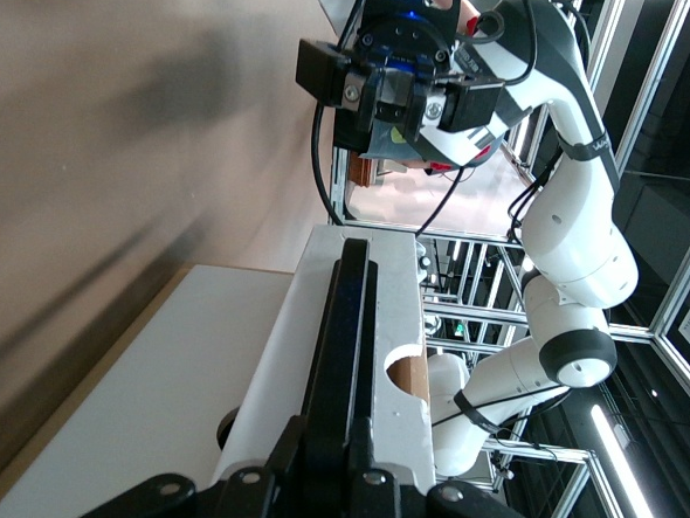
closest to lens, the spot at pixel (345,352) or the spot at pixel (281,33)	the spot at pixel (345,352)
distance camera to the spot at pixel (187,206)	0.413 m
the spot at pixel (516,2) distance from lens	0.393 m
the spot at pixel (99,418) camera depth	0.262 m
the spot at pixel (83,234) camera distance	0.270 m
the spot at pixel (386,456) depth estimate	0.161 m
